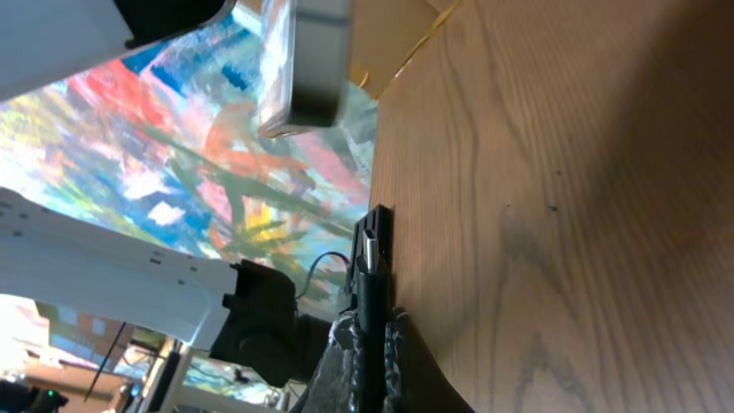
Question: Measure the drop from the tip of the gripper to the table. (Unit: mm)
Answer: 183 mm

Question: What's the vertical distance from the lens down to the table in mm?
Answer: 233 mm

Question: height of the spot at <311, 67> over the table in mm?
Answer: 228 mm

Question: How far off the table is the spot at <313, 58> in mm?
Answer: 228 mm

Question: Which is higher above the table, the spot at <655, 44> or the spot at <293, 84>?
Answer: The spot at <293, 84>

